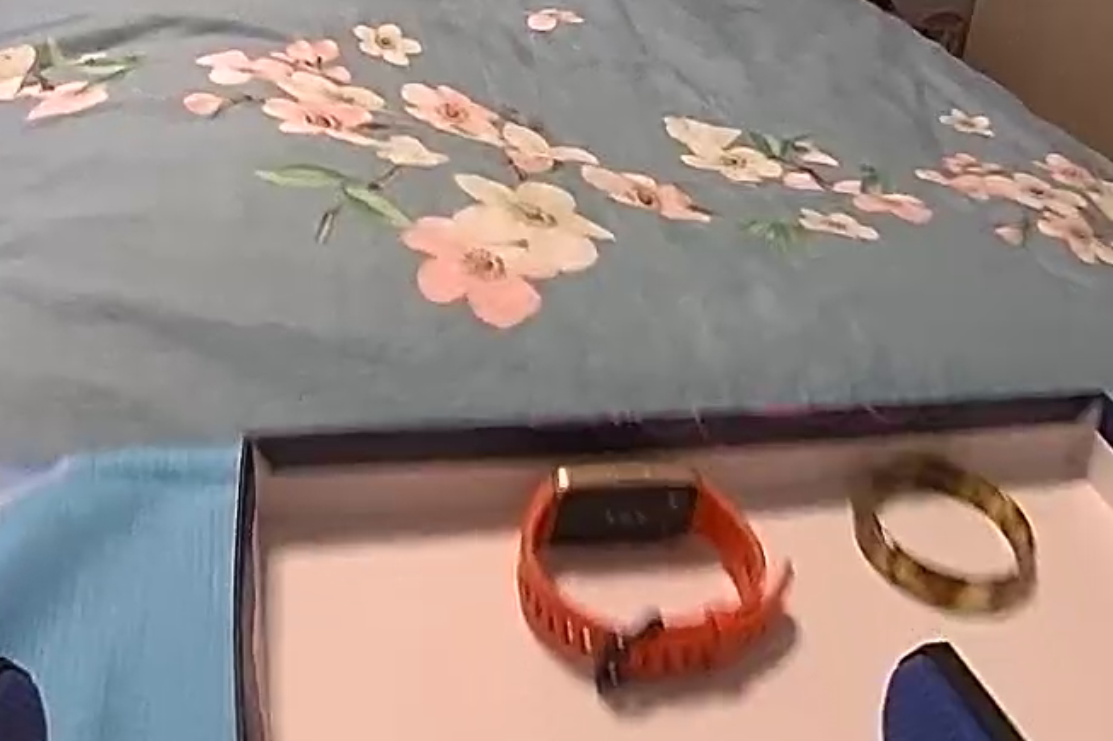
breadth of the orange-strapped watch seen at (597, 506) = 6.9 cm
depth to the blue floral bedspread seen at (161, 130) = 59.9 cm
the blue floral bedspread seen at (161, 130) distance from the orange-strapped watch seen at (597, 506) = 42.1 cm
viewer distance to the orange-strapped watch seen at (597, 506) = 28.4 cm
